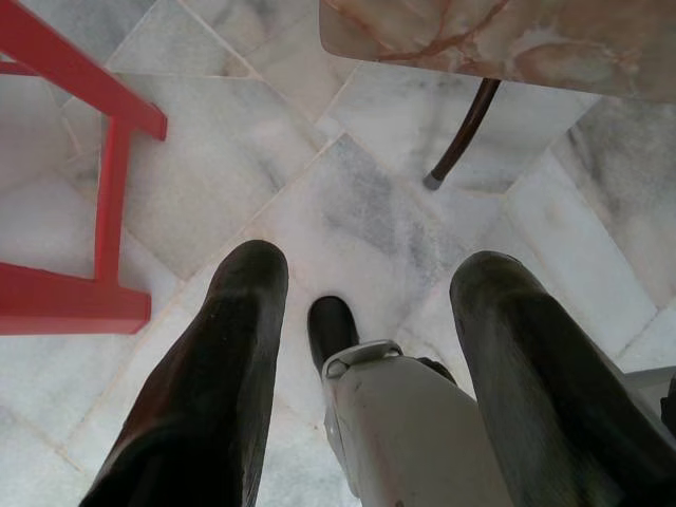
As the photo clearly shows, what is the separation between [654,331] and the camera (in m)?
0.703

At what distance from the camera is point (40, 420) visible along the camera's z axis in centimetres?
61.4

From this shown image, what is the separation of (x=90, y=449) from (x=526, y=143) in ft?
2.685

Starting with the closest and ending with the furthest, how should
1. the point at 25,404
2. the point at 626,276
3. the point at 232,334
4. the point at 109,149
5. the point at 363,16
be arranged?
the point at 232,334, the point at 363,16, the point at 109,149, the point at 25,404, the point at 626,276

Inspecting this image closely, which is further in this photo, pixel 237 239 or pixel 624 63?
pixel 237 239

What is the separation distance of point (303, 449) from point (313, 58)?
1.974 ft

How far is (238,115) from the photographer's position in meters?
0.662

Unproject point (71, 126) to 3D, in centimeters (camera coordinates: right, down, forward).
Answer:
(-40.3, -19.3, 63.4)

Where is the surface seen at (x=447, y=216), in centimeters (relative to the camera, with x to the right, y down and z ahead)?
(16.8, -6.2, 68.0)

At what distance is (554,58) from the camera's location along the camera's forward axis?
38.8 centimetres

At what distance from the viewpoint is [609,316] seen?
27.53 inches

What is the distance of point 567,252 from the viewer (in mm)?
697

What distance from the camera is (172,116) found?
0.656 metres

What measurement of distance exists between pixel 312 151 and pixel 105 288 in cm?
34.9

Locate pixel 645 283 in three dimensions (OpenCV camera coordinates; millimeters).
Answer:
(506, 47, 705)

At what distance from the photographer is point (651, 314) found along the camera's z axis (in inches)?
27.70

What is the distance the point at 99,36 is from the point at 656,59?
2.395 ft

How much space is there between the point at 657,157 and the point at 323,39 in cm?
63.8

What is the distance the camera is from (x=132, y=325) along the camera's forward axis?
0.603 metres

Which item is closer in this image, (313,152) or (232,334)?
(232,334)

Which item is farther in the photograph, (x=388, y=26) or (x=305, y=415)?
(x=305, y=415)

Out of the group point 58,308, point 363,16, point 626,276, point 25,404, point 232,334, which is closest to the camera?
point 232,334

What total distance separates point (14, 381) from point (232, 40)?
0.604 m
